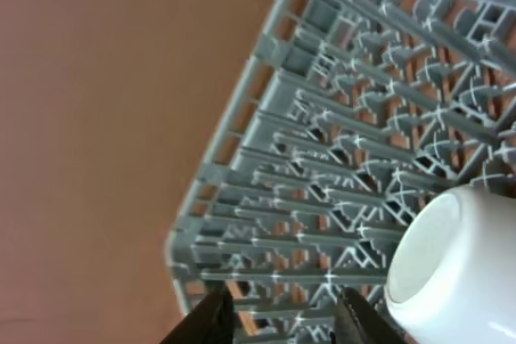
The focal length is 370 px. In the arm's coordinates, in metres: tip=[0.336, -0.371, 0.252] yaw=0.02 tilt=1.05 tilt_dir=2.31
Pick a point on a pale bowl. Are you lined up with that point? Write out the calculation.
Pale bowl: at (474, 280)
Going straight down, the gripper lands at: (508, 293)
Error right in the picture ≈ -0.015 m
Error up in the picture ≈ 0.006 m
Picture right, in the arm's axes = (cos(yaw), sin(yaw)) = (cos(0.02), sin(0.02)) = (1.000, 0.020)
Picture up, in the arm's axes = (-sin(yaw), cos(yaw)) = (-0.020, 1.000)
Move = error right × picture right + error up × picture up = -0.015 × (1.000, 0.020) + 0.006 × (-0.020, 1.000) = (-0.015, 0.006) m
Goal = tip + move = (0.336, -0.371) + (-0.015, 0.006) = (0.321, -0.365) m
Distance to move = √((-0.015)² + 0.006²) = 0.016 m
Lined up (within 0.02 m)? 0.016 < 0.02, so yes
